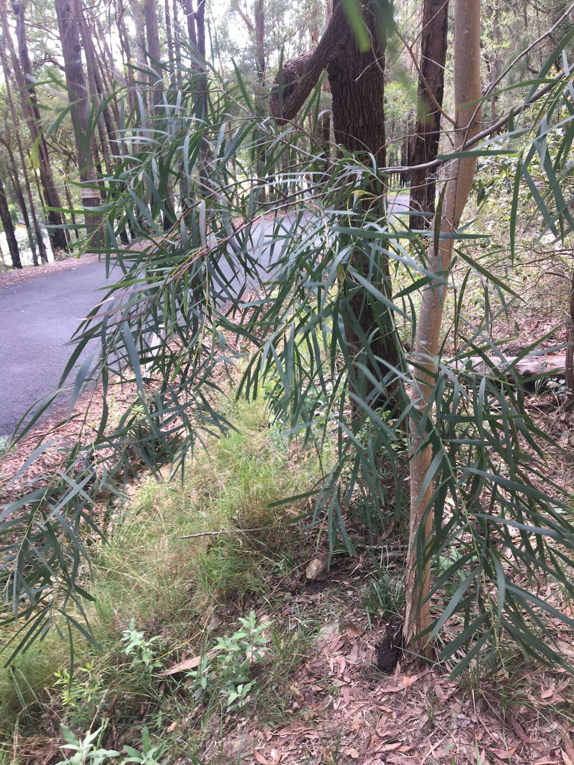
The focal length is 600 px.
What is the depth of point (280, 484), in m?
3.921
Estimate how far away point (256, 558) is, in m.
3.644
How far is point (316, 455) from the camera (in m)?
3.905
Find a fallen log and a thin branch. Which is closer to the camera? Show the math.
Fallen log: pixel (520, 365), depth ≈ 468.2 cm
Thin branch: pixel (425, 80), depth ≈ 219.3 cm
Comparison: 219.3 < 468.2
Closer: thin branch
